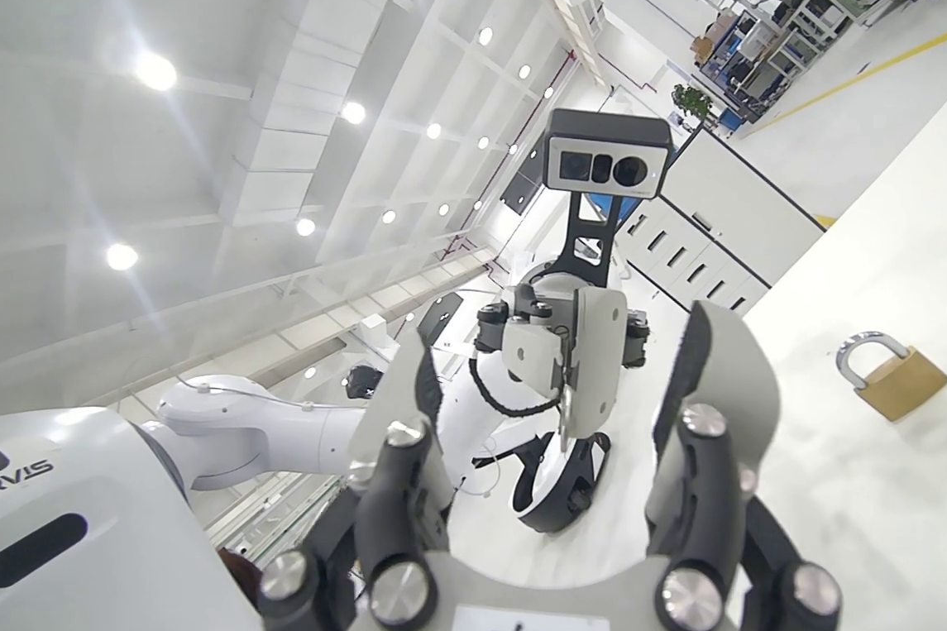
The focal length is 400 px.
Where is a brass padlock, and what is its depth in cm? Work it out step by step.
Pixel: (906, 381)
Edges: (864, 399), (907, 347)
Apparent span = sqrt((907 - 864)^2 + (399 - 347)^2) = 67 px
True span: about 4.1 cm
Distance = focal length * true span / apparent span = 400 * 4.1 / 67 = 24.5 cm
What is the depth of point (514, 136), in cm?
611.9
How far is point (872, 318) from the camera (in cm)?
32.4
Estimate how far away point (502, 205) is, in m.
6.075
